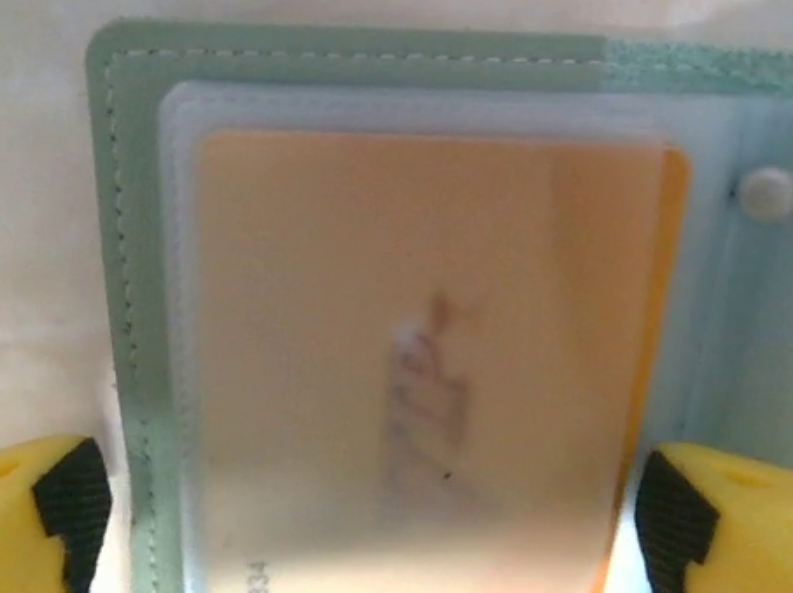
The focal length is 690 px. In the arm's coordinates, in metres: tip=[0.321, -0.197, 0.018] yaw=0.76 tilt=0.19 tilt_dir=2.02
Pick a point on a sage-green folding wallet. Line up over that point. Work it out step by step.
Sage-green folding wallet: at (342, 58)
Spot straight below the gripper: (369, 464)
Offset right in the picture ≈ -0.004 m
Offset up in the picture ≈ 0.055 m
Picture right, in the arm's axes = (cos(yaw), sin(yaw)) = (cos(0.76), sin(0.76)) = (0.725, 0.689)
Picture up, in the arm's axes = (-sin(yaw), cos(yaw)) = (-0.689, 0.725)
Move = offset right · picture right + offset up · picture up = -0.004 · (0.725, 0.689) + 0.055 · (-0.689, 0.725) = (-0.041, 0.037) m
Target = tip + move = (0.321, -0.197) + (-0.041, 0.037) = (0.280, -0.160) m
Distance to move = √((-0.041)² + 0.037²) = 0.055 m
Lined up already (within 0.02 m)? 0.055 ≥ 0.02, so no
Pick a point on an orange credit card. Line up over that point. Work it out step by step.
Orange credit card: at (392, 322)
Spot straight below the gripper: (369, 464)
Offset right in the picture ≈ 0.003 m
Offset up in the picture ≈ 0.022 m
Picture right, in the arm's axes = (cos(yaw), sin(yaw)) = (cos(0.76), sin(0.76)) = (0.725, 0.689)
Picture up, in the arm's axes = (-sin(yaw), cos(yaw)) = (-0.689, 0.725)
Move = offset right · picture right + offset up · picture up = 0.003 · (0.725, 0.689) + 0.022 · (-0.689, 0.725) = (-0.013, 0.018) m
Target = tip + move = (0.321, -0.197) + (-0.013, 0.018) = (0.308, -0.179) m
Distance to move = √((-0.013)² + 0.018²) = 0.022 m
Lined up already (within 0.02 m)? 0.022 ≥ 0.02, so no
